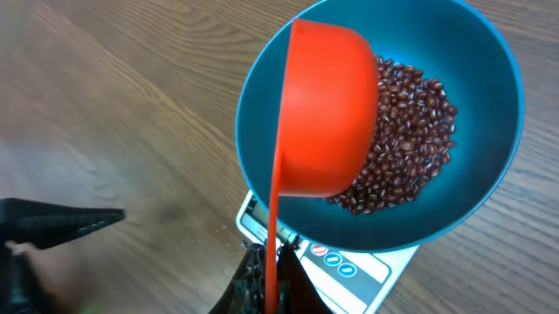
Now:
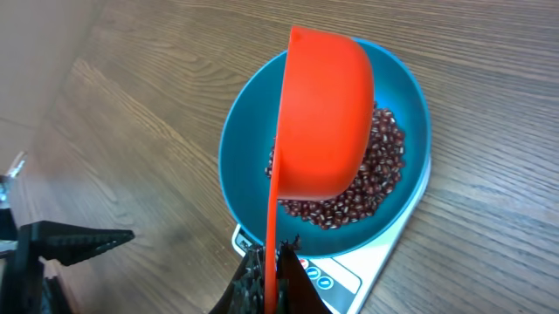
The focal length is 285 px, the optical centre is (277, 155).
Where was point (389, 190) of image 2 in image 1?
[434, 173]
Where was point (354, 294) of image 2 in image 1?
[381, 283]
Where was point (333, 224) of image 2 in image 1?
[365, 209]
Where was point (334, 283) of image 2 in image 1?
[358, 270]
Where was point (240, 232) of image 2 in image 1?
[247, 210]
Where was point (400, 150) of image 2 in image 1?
[451, 128]
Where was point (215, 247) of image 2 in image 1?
[214, 226]
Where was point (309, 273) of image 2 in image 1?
[328, 260]
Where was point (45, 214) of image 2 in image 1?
[6, 184]
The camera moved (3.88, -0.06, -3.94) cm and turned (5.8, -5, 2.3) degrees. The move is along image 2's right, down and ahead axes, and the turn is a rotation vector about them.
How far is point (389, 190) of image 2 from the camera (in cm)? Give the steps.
In image 1: (434, 173)
Lens distortion: small
Corrected for the turn = (434, 173) rotated by (-5.8, 5, -2.3) degrees = (471, 197)
Disparity in x = 471 − 389 = 82 px
Pixels from centre = 471 − 277 = 194 px
Depth = (focal length × move right − pixels from centre × move ahead) ÷ disparity = (285 × 3.88 − 194 × (-3.94)) ÷ 82 = (1105.8 − (-764.36)) ÷ 82 = 1870.16 ÷ 82 = 22.8 cm
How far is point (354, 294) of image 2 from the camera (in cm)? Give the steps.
In image 1: (381, 283)
Lens distortion: small
Corrected for the turn = (381, 283) rotated by (-5.8, 5, -2.3) degrees = (423, 320)
Disparity in x = 423 − 354 = 69 px
Pixels from centre = 423 − 277 = 146 px
Depth = (focal length × move right − pixels from centre × move ahead) ÷ disparity = (285 × 3.88 − 146 × (-3.94)) ÷ 69 = (1105.8 − (-575.24)) ÷ 69 = 1681.04 ÷ 69 = 24.4 cm
